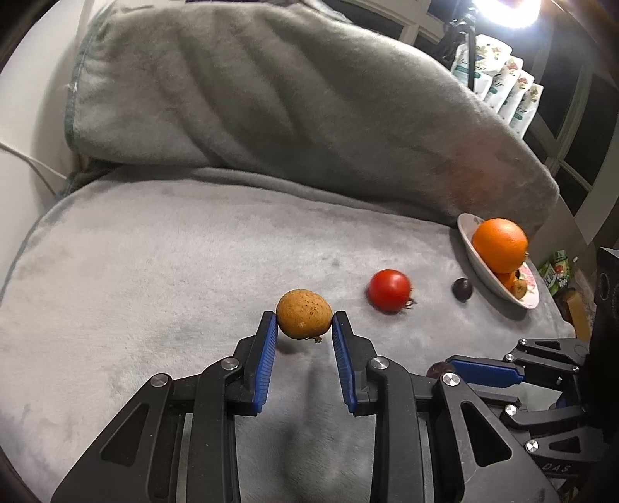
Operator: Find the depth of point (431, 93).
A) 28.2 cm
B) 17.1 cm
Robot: B
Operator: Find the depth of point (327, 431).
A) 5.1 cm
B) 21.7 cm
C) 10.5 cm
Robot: C
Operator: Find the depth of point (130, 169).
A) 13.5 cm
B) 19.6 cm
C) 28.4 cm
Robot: B
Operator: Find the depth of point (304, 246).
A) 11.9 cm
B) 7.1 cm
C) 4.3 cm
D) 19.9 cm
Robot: D
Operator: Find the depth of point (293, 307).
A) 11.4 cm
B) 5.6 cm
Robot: A
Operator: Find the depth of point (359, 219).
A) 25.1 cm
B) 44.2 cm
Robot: A
